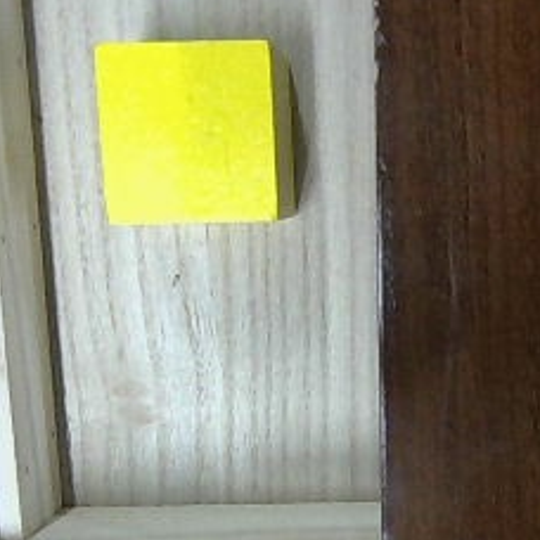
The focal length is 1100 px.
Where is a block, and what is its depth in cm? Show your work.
Pixel: (193, 112)
Endpoints: (191, 40), (198, 220)
Apparent span = sqrt((198 - 191)**2 + (220 - 40)**2) = 180 px
Real span ~ 4.9 cm
Depth = focal length * real span / apparent span = 1100 * 4.9 / 180 = 29.9 cm
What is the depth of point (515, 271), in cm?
27.9
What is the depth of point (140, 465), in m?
0.38
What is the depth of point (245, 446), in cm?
37.6
